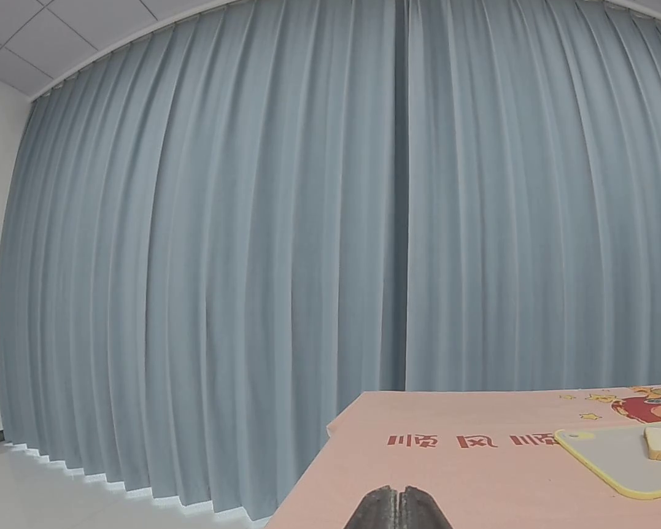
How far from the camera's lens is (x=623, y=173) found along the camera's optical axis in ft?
3.34

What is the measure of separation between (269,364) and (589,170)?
1557 mm

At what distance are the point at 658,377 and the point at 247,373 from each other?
69.05 inches

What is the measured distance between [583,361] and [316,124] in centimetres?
148.5

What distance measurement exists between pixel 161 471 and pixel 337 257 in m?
1.30

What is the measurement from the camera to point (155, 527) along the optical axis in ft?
3.41

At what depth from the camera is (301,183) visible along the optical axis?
134.9 centimetres

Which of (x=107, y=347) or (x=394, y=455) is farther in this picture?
(x=107, y=347)

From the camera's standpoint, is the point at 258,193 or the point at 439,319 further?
the point at 258,193

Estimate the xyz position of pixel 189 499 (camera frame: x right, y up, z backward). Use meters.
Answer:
(-0.714, -1.047, -1.197)

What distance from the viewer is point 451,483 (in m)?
0.26

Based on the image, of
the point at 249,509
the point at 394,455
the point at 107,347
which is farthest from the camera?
the point at 107,347

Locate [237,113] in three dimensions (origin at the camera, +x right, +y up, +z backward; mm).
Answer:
(-455, 729, -1507)

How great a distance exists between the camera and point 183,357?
52.43 inches

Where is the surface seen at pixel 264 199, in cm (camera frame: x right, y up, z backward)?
(-28.1, 27.6, -137.3)

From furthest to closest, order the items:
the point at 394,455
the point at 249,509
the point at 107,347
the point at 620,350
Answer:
1. the point at 107,347
2. the point at 249,509
3. the point at 620,350
4. the point at 394,455

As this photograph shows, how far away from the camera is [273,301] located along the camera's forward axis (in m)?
1.28

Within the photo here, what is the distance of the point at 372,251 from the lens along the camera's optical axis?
1214mm

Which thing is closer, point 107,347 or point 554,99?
point 554,99

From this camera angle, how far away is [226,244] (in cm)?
137.7

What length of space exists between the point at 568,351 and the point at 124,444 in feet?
6.83

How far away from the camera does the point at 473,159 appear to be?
3.893ft

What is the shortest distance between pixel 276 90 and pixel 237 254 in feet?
2.63
